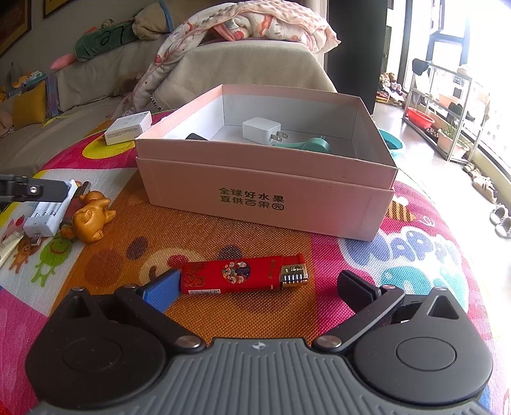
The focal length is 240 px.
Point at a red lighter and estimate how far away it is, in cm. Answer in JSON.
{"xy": [244, 275], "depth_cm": 13.8}
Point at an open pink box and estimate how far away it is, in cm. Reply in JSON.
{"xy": [265, 188], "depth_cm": 16.5}
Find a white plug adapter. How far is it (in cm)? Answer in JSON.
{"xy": [260, 131], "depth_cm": 28.9}
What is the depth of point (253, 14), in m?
0.344
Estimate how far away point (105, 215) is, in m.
0.179
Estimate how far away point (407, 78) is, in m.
2.491
